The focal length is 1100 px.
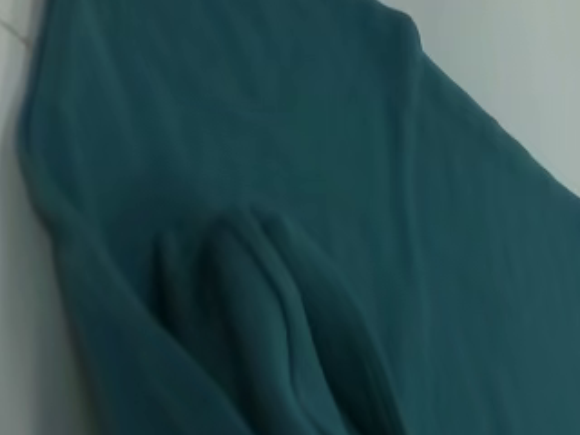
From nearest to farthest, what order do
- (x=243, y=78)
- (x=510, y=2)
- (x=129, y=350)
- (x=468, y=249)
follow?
(x=129, y=350), (x=243, y=78), (x=468, y=249), (x=510, y=2)

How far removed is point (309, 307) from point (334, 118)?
13.5 centimetres

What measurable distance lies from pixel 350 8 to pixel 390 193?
0.101 m

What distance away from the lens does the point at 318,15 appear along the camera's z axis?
0.477 m

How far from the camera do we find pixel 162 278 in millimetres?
307

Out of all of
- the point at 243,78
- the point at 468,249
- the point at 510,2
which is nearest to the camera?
the point at 243,78

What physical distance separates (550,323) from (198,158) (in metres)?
0.232

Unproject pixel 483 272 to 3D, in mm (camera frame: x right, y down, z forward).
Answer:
(84, 24, 485)

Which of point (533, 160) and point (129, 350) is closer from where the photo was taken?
point (129, 350)

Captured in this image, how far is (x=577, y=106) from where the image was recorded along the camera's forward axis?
0.735 metres

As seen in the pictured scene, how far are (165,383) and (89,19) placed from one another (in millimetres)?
128

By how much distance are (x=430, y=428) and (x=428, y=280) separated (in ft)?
0.248

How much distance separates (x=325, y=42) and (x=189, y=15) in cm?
9.4

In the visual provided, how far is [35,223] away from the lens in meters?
0.280

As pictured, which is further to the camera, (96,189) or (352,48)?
(352,48)

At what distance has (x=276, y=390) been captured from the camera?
0.938 ft

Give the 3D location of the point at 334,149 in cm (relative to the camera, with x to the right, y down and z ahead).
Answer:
(1.7, -2.6, 43.2)

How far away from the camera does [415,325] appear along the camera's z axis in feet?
1.357

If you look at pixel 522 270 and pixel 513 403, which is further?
pixel 522 270

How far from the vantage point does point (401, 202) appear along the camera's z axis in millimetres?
457

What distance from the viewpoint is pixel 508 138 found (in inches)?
23.35

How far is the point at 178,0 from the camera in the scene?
0.391 meters

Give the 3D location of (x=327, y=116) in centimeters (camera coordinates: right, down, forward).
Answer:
(1.5, -4.0, 44.1)
